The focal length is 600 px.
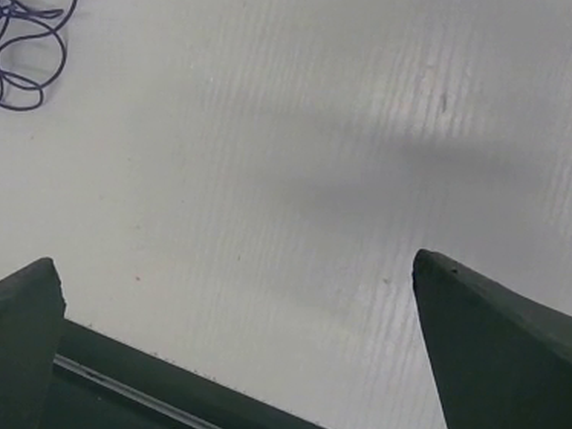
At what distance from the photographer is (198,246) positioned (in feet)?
1.007

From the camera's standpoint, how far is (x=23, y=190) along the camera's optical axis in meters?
0.340

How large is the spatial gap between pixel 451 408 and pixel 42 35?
0.949 feet

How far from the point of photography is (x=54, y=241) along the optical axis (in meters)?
0.339

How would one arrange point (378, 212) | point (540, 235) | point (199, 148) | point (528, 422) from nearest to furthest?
1. point (528, 422)
2. point (540, 235)
3. point (378, 212)
4. point (199, 148)

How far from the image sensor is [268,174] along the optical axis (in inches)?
11.31

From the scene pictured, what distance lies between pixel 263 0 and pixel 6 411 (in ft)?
0.711

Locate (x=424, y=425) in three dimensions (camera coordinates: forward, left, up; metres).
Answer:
(0.284, -0.064, -0.098)

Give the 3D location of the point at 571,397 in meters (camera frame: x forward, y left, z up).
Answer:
(0.083, -0.038, -0.025)

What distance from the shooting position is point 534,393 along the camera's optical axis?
0.093 meters

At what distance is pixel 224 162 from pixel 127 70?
0.072 metres

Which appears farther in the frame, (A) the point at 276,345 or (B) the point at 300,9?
(A) the point at 276,345

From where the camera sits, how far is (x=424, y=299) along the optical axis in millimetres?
146

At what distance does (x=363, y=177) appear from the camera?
0.894 feet

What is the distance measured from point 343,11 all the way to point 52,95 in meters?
0.168

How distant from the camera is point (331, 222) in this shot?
281 millimetres

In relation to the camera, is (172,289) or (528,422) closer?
(528,422)

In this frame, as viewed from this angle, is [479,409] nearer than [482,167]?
Yes

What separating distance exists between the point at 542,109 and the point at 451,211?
0.055m

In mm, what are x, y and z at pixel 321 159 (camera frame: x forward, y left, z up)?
(277, -16, 26)

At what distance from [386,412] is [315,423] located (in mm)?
37

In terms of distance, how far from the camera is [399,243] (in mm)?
272

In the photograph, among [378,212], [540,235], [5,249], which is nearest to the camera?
[540,235]
